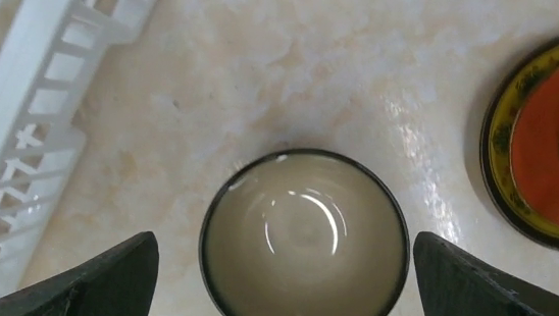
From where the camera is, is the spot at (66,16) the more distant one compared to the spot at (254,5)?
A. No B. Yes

A

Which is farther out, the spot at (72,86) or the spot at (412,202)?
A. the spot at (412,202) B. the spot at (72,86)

A

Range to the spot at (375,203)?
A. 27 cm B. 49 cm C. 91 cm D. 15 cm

A

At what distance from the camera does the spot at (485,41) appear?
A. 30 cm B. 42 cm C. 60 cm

A

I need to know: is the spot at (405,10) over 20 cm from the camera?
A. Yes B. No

A

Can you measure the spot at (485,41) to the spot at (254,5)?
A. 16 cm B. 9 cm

A

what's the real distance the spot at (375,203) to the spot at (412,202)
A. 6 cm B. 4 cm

A

